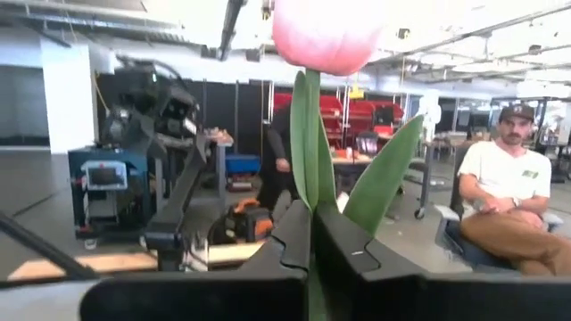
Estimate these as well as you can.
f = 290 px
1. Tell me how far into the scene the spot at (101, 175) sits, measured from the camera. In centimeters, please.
The spot at (101, 175) sits about 235 cm away.
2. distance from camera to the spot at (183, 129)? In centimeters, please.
About 50 cm from the camera.
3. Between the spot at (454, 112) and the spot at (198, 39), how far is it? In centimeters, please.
Looks like 439 cm.
